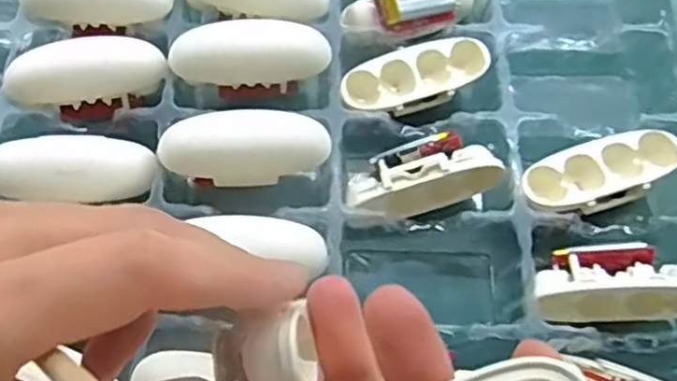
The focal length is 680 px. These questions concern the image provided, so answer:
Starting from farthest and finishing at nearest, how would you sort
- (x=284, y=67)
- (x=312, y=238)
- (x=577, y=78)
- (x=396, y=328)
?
1. (x=577, y=78)
2. (x=284, y=67)
3. (x=312, y=238)
4. (x=396, y=328)

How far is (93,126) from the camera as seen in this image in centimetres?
28.7

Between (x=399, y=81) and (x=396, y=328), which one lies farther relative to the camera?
(x=399, y=81)

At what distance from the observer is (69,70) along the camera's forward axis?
0.273 metres

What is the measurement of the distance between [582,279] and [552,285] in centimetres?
1.1

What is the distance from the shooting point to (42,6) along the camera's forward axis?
0.953 ft

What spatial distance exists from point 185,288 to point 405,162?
0.160m

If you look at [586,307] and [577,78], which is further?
[577,78]

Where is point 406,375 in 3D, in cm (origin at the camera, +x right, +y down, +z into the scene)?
(1.4, 3.9, 14.6)

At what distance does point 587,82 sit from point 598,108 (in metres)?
0.015

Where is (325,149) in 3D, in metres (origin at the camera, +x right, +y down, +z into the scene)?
(-0.005, -0.016, 0.273)

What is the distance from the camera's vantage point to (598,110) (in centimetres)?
32.2

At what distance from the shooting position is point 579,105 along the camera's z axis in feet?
1.067

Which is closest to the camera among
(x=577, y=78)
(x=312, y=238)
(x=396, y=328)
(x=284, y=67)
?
(x=396, y=328)

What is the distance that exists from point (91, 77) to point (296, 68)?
0.288 feet

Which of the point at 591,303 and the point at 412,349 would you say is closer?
the point at 412,349

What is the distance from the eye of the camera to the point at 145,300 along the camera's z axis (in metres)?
0.127

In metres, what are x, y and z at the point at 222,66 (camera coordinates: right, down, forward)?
(-0.050, -0.053, 0.285)

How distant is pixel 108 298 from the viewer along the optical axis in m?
0.124

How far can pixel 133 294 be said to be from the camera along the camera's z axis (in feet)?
0.413

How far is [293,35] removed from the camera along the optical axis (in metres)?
0.288

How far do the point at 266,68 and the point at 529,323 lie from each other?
14.5 cm
